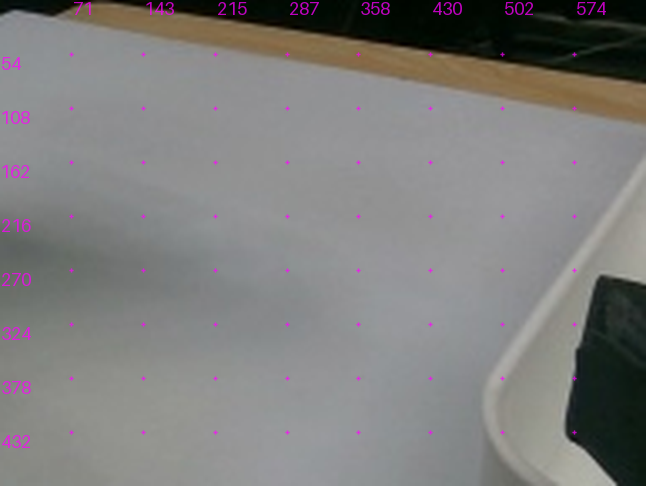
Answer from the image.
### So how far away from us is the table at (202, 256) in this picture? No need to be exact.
I'd say 339 mm.

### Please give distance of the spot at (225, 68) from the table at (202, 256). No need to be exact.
Best guess: 215 mm.

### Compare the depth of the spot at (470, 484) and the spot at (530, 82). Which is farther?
The more distant is the spot at (530, 82).

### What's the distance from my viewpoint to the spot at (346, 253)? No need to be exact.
Roughly 338 mm from the viewpoint.

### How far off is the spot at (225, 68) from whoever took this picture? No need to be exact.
The spot at (225, 68) sits about 511 mm away.

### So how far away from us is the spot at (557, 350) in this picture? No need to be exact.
Around 173 mm.

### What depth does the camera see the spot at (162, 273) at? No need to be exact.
Its depth is about 330 mm.

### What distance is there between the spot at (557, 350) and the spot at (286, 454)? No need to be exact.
Approximately 110 mm.

